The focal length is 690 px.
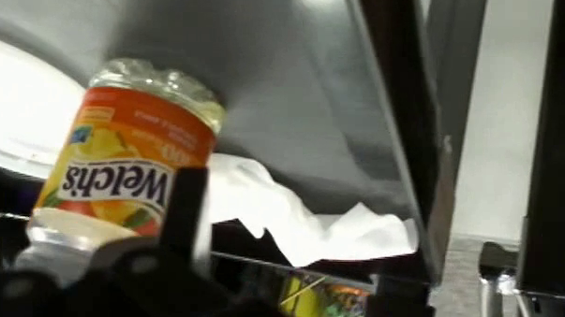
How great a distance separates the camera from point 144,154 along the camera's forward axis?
29.4 centimetres

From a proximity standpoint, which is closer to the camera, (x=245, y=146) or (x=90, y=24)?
(x=90, y=24)

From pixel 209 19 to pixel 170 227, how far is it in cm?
13.9

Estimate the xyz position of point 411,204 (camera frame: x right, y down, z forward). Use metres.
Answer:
(0.063, 0.022, 0.338)

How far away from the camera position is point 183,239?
127 mm

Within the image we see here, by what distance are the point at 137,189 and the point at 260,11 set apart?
9.7cm

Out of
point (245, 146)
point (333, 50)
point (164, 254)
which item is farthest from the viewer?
point (245, 146)

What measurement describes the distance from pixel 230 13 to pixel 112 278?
15.2 centimetres

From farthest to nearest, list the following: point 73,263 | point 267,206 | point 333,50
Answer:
point 267,206, point 73,263, point 333,50

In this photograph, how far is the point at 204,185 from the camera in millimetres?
148

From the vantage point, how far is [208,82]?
0.305 meters

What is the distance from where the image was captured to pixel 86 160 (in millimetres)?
293

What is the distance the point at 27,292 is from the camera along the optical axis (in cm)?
10.4

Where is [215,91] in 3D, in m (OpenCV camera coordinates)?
(-0.030, -0.031, 0.311)

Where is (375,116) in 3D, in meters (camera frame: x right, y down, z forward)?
(0.040, -0.018, 0.293)

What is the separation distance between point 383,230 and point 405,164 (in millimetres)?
92

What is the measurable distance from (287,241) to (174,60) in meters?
0.168

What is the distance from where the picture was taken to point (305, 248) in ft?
1.362

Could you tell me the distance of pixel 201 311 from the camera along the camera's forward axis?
9.9cm

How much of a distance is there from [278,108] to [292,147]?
43mm

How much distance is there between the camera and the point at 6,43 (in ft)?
1.031

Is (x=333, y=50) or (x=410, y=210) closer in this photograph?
(x=333, y=50)

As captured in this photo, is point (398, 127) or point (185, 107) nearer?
point (398, 127)
